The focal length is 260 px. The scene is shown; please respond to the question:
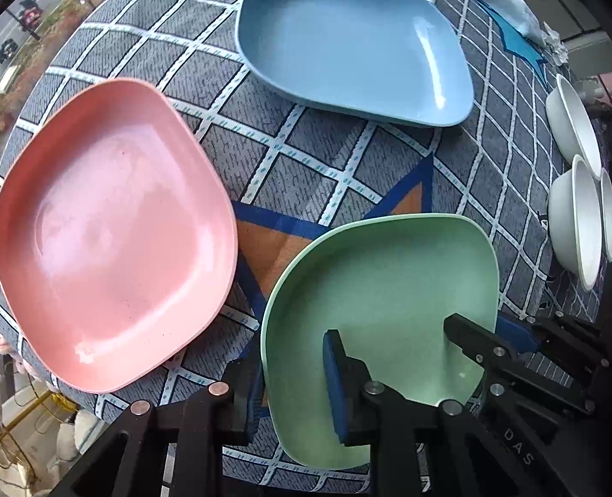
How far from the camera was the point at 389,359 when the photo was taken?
118 mm

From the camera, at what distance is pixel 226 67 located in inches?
4.10

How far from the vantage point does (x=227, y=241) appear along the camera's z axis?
10.1 cm

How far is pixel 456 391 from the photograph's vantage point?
0.12m

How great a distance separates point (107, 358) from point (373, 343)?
135mm

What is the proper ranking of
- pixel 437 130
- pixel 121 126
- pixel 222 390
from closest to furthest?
pixel 222 390 → pixel 121 126 → pixel 437 130

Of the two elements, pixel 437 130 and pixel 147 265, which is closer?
pixel 147 265

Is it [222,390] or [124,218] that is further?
[124,218]

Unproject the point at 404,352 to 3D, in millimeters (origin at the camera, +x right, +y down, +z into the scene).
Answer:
(51, 52, 119)

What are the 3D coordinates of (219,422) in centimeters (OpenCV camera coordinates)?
(-2.4, 4.8, 5.8)

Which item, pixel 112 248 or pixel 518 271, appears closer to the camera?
pixel 112 248

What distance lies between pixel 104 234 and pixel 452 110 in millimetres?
190

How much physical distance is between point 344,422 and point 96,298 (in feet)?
0.40

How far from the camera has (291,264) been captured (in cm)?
9.4

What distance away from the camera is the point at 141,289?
102mm

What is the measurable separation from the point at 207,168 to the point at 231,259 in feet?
0.13

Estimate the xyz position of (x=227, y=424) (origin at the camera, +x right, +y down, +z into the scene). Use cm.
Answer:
(-2.1, 4.8, 5.7)

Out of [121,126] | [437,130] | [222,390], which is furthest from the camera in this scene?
[437,130]

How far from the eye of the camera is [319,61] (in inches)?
4.31

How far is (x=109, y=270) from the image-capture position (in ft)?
0.32

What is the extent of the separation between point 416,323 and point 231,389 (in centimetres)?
9.3

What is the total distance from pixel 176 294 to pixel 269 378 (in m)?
0.06

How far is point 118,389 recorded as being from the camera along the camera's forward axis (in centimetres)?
9.8
